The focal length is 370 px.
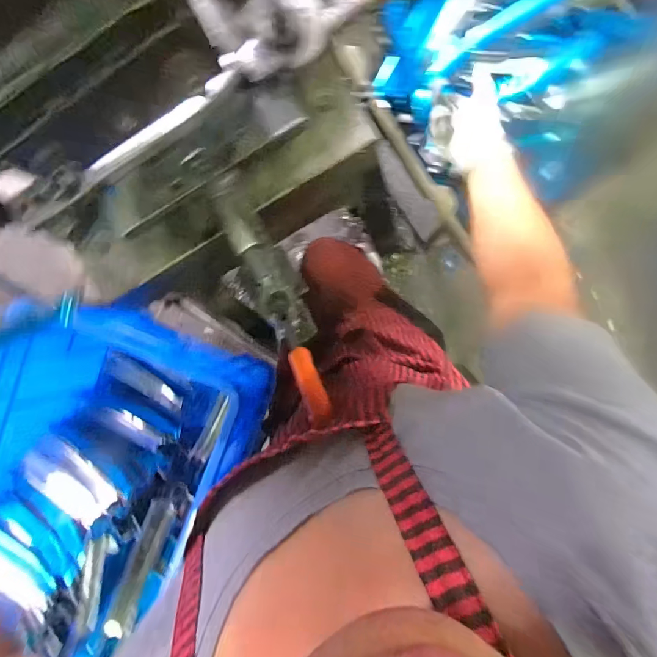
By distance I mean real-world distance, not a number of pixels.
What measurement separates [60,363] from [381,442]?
1.962 feet

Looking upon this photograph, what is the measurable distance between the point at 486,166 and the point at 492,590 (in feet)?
1.371

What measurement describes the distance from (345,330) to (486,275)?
256 millimetres

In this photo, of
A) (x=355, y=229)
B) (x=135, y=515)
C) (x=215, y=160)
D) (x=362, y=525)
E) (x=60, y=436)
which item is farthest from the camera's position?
(x=355, y=229)

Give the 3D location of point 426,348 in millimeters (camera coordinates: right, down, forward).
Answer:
(145, 30, 552)

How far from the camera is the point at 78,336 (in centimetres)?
62.4

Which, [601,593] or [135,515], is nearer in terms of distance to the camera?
[601,593]

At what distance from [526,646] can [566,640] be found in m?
0.015

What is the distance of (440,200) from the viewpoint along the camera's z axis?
0.635 metres

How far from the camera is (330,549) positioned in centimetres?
20.5

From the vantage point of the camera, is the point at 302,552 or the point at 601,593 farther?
the point at 302,552

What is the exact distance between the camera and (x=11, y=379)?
0.540 metres

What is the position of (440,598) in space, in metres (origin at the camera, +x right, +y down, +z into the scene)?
(0.048, 0.116, 0.160)

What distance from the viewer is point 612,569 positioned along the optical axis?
0.141 meters

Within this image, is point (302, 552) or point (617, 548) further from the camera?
point (302, 552)

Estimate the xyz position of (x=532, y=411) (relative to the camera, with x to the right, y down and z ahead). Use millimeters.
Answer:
(106, 43, 195)

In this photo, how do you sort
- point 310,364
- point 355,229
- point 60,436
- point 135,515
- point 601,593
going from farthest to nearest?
1. point 355,229
2. point 60,436
3. point 135,515
4. point 310,364
5. point 601,593

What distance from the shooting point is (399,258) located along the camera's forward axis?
1213 millimetres

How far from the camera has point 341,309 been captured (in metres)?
0.660

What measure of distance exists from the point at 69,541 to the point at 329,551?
21.77 inches

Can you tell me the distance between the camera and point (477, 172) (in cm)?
43.9

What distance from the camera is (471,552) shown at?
171mm

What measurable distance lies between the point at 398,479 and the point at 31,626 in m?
0.655
